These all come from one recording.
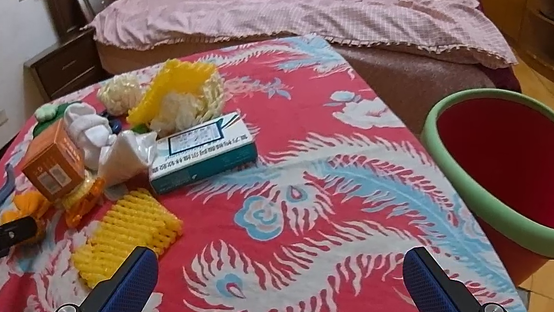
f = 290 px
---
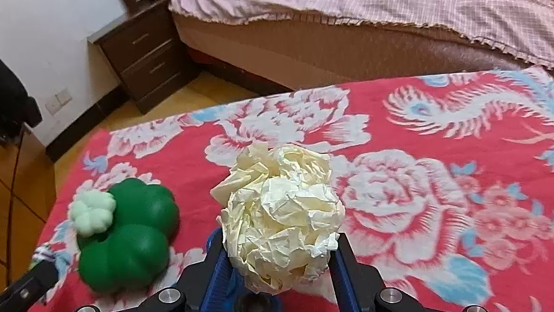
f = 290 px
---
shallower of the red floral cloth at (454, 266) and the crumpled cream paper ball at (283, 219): The crumpled cream paper ball
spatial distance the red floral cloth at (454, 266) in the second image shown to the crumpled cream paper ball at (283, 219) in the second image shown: 10.3 cm
